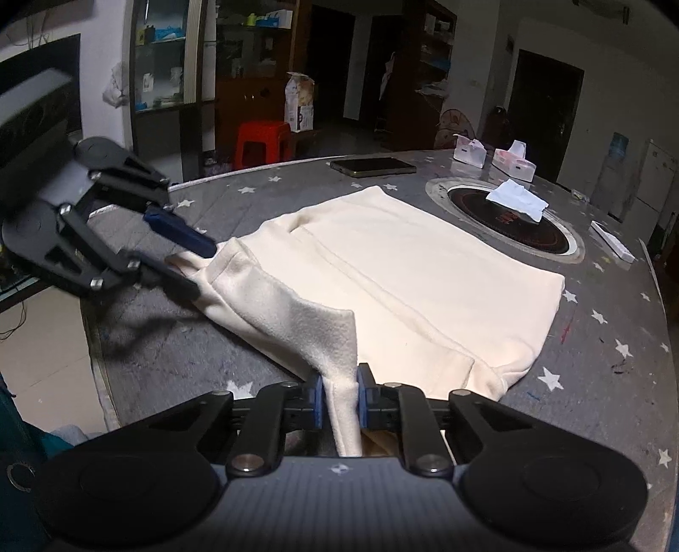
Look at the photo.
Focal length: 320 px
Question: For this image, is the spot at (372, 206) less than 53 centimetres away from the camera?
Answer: Yep

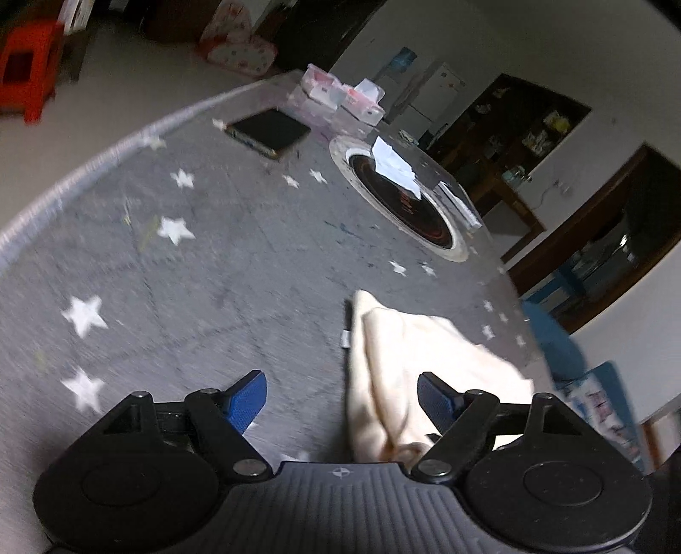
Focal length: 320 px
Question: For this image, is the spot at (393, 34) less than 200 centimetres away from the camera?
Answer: Nope

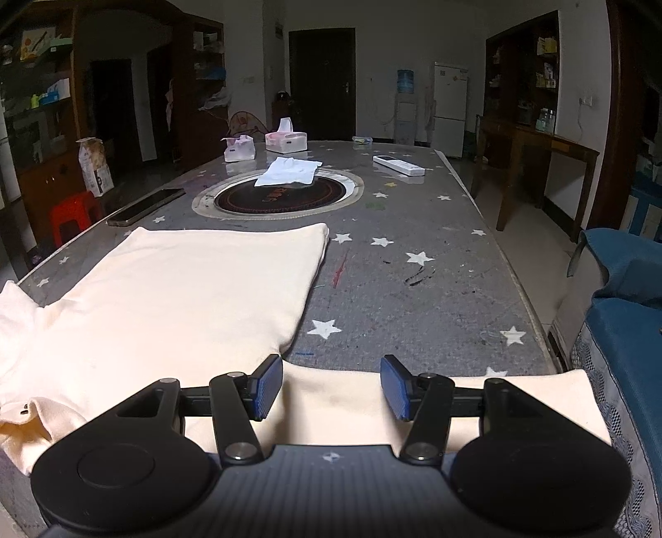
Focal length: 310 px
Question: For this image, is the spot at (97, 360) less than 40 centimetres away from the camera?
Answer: Yep

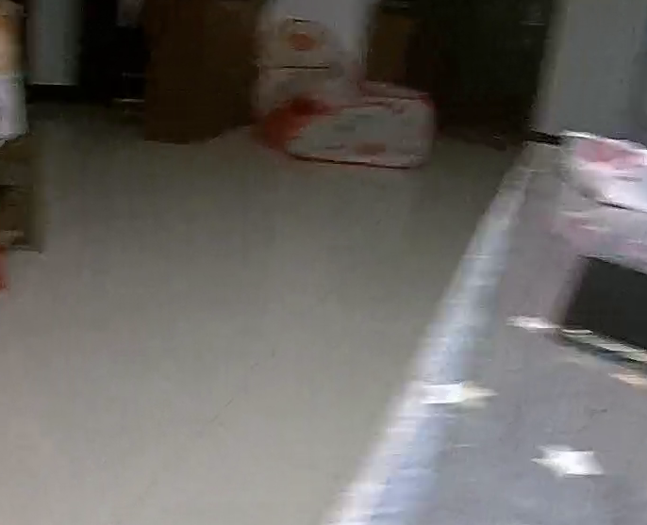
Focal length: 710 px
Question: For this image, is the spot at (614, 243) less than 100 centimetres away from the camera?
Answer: Yep

